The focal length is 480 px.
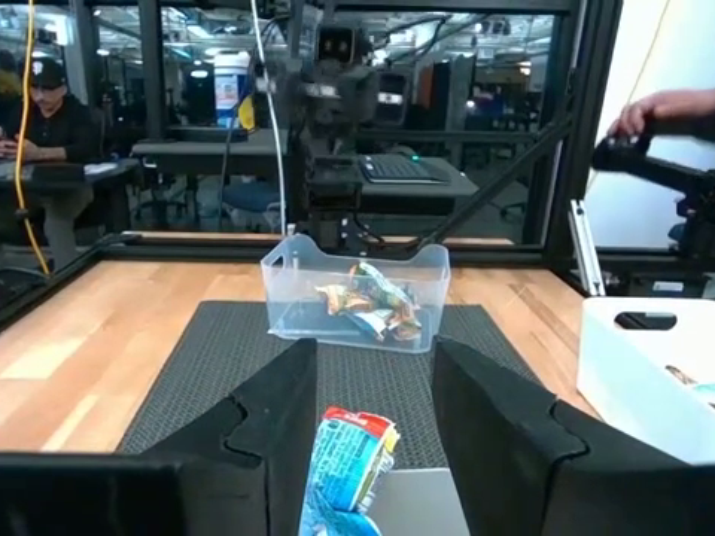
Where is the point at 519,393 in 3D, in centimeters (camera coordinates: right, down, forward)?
(2.5, 2.0, 7.7)

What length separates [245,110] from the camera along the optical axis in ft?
4.48

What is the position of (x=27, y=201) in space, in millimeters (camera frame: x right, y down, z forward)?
(-1355, -273, 1867)

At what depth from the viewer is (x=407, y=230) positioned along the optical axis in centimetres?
110.2

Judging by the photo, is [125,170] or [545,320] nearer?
[545,320]

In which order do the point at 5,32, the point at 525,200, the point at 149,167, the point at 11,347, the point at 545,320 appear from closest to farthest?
the point at 11,347 → the point at 545,320 → the point at 525,200 → the point at 149,167 → the point at 5,32

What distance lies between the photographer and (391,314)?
500 millimetres

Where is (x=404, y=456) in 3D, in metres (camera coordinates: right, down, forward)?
(0.033, 0.137, 0.352)

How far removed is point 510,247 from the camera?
0.82 m

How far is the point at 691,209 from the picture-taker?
2.654ft

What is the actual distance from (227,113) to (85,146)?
1326mm

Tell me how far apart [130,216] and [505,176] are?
6.255 feet

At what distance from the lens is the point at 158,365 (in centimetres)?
45.3

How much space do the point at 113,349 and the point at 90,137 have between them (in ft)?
7.30

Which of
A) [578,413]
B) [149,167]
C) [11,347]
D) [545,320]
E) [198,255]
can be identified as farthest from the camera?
[149,167]

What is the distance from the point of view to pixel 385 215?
109.2 centimetres

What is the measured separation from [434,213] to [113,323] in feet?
2.42

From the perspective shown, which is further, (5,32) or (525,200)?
(5,32)

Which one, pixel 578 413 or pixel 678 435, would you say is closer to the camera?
pixel 578 413

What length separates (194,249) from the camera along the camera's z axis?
76.7cm

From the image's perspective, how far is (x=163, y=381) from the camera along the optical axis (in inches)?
16.84

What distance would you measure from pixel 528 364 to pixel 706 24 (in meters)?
0.64

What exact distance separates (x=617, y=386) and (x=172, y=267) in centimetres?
59.8
